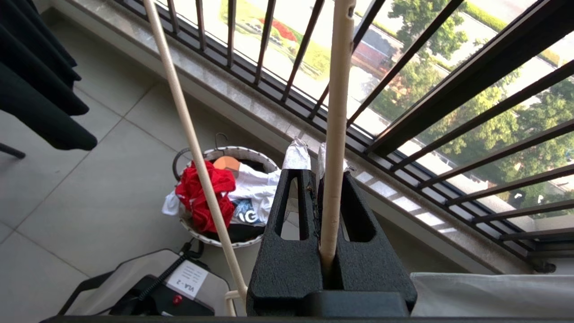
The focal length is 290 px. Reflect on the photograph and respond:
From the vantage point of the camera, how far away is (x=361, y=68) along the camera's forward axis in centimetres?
84.9

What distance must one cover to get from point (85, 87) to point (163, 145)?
0.460 m

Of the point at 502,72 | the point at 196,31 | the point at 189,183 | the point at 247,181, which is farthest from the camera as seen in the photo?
the point at 196,31

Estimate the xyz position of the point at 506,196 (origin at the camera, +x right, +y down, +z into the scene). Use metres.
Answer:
(0.720, 0.112, 0.970)

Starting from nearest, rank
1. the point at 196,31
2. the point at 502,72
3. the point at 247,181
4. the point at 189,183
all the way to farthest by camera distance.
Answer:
1. the point at 502,72
2. the point at 189,183
3. the point at 247,181
4. the point at 196,31

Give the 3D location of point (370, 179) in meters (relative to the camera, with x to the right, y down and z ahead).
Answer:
(0.316, 0.068, 1.157)

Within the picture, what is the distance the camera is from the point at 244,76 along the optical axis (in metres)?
1.133

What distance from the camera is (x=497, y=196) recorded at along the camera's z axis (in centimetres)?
100.1

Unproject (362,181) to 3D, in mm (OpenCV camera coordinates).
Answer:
(282, 76, 1147)

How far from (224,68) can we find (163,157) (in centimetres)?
49.0

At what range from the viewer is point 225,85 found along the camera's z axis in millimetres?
1170

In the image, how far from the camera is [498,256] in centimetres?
114.9

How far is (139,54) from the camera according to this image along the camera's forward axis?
128.6 centimetres

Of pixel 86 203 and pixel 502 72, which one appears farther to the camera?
pixel 86 203

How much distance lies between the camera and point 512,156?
32.04 inches

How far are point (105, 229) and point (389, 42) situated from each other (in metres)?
1.232

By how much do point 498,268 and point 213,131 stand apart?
4.324 feet

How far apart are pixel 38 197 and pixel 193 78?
2.606 ft

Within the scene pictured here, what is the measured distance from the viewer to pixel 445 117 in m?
0.857

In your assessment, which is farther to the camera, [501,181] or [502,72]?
[501,181]

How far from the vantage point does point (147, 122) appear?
133.8 cm

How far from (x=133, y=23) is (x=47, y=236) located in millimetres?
912

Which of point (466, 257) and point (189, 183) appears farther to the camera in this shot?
point (466, 257)
